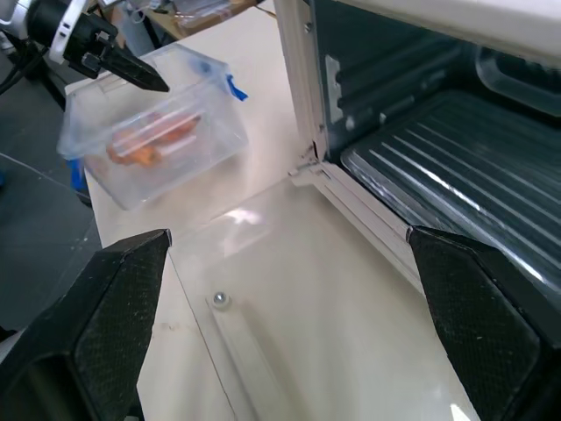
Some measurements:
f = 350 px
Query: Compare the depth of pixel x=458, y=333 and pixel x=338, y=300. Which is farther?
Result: pixel x=338, y=300
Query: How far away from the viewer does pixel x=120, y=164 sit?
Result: roughly 327 millimetres
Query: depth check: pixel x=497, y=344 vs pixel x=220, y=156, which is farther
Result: pixel x=220, y=156
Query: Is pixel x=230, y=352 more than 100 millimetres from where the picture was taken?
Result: yes
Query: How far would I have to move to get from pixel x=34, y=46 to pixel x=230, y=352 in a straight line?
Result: roughly 378 millimetres
